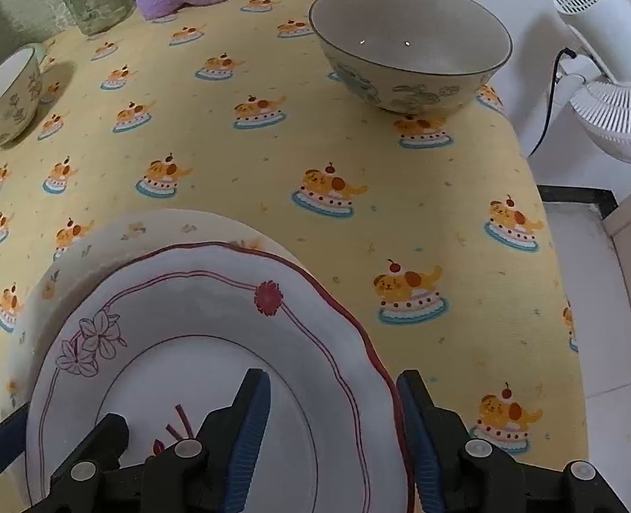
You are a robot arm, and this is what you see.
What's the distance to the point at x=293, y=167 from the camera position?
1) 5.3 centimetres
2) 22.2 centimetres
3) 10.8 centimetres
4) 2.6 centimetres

2) 22.2 centimetres

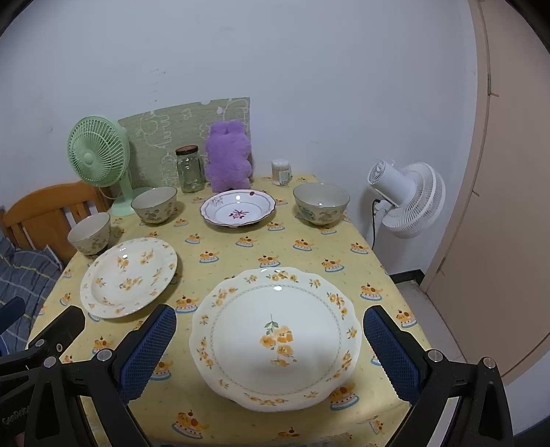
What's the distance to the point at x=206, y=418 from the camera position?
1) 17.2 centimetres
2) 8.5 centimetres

1) 17.2 centimetres

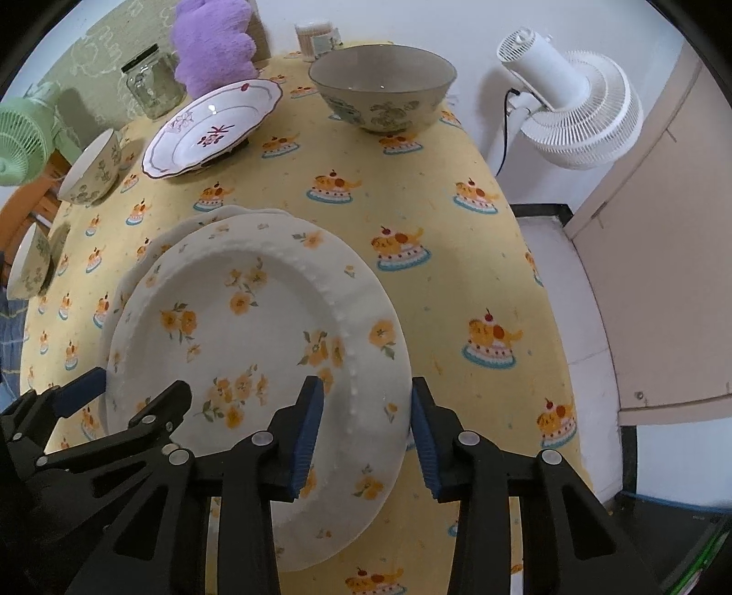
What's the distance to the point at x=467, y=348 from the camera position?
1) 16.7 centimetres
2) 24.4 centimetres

1) 16.7 centimetres

